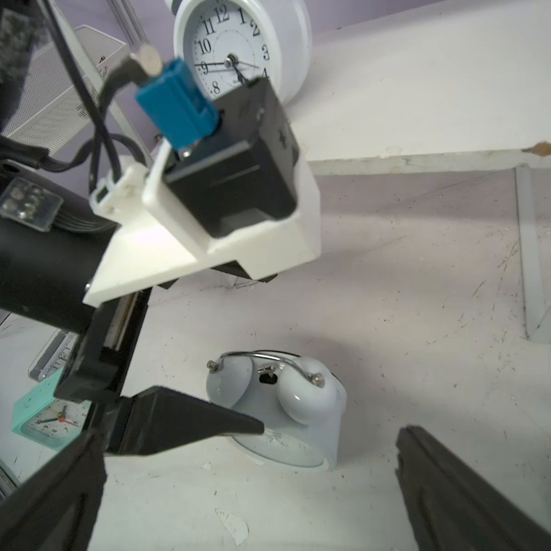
Q: Before grasping the mint green clock, should you move the gripper right? Answer in JSON.
A: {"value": false}
Q: Question for the scene: gripper goes 20 centimetres ahead in its facing direction — is the mint green clock still beyond it? Answer in JSON.
A: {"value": false}
